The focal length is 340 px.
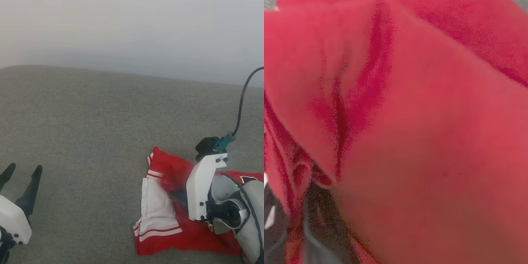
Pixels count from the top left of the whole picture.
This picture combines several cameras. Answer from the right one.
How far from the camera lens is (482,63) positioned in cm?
11.8

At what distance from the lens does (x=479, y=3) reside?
0.415ft

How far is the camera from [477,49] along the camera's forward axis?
0.124m

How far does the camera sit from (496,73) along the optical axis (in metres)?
0.119

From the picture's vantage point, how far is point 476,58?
11.9 centimetres

